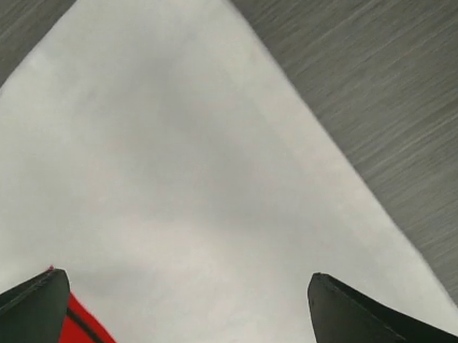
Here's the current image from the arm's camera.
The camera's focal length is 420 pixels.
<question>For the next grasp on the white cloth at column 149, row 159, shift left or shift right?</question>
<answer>Left</answer>
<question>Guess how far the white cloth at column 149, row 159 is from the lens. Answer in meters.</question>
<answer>0.297m</answer>
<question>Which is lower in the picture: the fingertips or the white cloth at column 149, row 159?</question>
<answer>The fingertips</answer>
